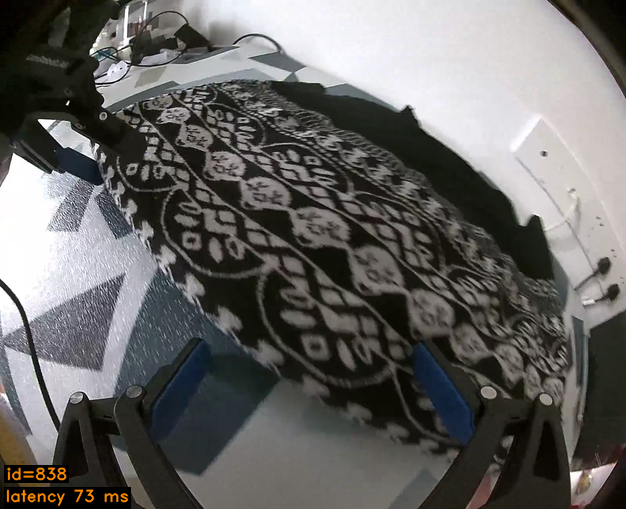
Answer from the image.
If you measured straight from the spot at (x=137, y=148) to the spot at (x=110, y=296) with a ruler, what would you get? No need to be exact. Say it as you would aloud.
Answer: Four inches.
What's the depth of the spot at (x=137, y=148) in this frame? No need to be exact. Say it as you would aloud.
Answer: Five inches.
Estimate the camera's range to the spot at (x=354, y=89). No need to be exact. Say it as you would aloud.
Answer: Thirteen inches.
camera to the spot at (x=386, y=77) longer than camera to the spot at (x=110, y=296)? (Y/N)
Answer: Y.
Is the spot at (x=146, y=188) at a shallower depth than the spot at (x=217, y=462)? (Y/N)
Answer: N.
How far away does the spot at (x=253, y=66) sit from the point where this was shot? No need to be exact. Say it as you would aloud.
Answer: Twelve inches.
